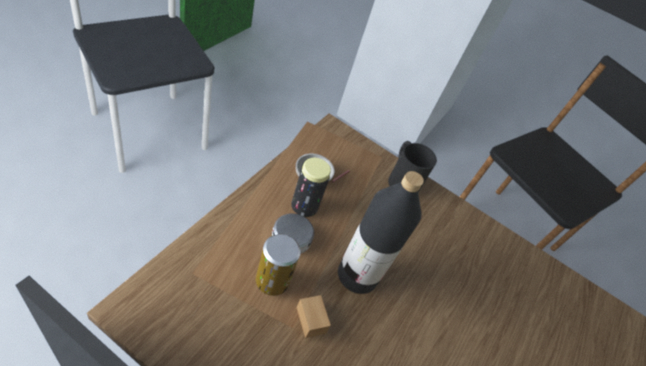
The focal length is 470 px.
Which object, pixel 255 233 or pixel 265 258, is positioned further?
pixel 255 233

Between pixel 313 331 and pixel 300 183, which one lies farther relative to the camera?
pixel 300 183

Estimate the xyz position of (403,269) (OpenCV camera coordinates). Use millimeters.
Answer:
(172, 186, 1003)

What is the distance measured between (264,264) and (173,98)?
1.77 metres

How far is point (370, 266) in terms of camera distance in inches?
33.91

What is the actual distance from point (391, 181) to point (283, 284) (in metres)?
0.41

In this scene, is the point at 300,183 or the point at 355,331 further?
the point at 300,183

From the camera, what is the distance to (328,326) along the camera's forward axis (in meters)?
0.84

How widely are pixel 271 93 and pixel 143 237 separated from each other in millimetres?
1106

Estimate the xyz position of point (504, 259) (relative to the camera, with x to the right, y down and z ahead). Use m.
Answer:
(0.418, 0.178, 1.086)

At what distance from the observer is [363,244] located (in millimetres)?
836

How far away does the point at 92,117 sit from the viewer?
7.100ft

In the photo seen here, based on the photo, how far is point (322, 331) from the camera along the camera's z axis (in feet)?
2.81

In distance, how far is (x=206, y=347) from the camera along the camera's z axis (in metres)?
0.80

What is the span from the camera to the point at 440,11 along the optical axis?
193.1cm

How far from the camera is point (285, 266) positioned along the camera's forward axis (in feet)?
2.65

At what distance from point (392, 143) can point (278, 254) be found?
1.74 metres
